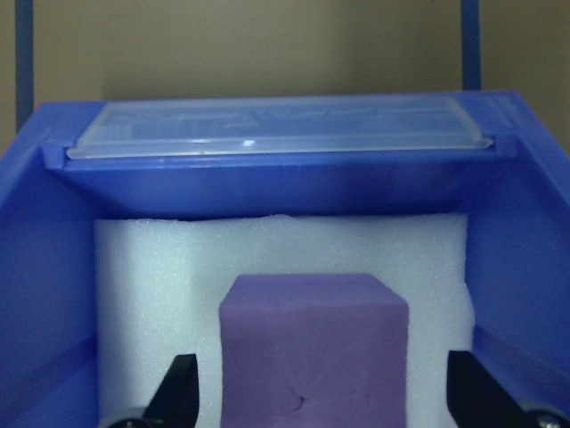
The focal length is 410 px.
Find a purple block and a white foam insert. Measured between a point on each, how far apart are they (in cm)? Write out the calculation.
Purple block: pixel (315, 343), depth: about 12.6 cm
White foam insert: pixel (166, 274), depth: about 18.7 cm
Gap in the image plane: about 6.5 cm
Depth gap = 18.7 - 12.6 = 6.1 cm
Total distance = sqrt(gap in the image plane^2 + depth gap^2) = sqrt(6.5^2 + 6.1^2) = 8.9 cm
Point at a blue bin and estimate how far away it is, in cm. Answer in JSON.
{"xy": [474, 153], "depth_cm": 15.1}
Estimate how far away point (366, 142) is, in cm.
15.3
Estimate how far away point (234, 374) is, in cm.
12.7
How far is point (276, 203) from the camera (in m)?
0.183
